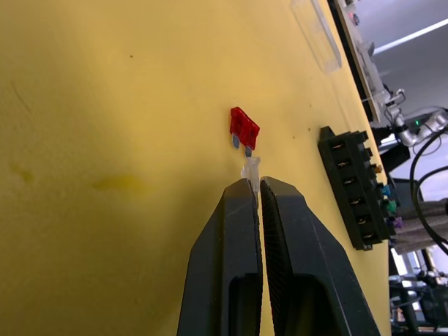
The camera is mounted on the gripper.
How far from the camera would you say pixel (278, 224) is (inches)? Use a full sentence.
The distance from the camera to pixel (278, 224) is 2.7 inches.
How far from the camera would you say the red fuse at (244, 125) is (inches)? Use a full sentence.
The distance from the camera to the red fuse at (244, 125) is 5.2 inches.
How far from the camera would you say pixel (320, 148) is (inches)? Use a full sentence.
The distance from the camera to pixel (320, 148) is 9.0 inches.
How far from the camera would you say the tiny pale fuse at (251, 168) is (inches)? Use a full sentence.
The distance from the camera to the tiny pale fuse at (251, 168) is 4.3 inches.
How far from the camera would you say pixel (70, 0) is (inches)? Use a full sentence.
The distance from the camera to pixel (70, 0) is 3.2 inches.
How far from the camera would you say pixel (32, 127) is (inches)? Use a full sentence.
The distance from the camera to pixel (32, 127) is 2.5 inches.
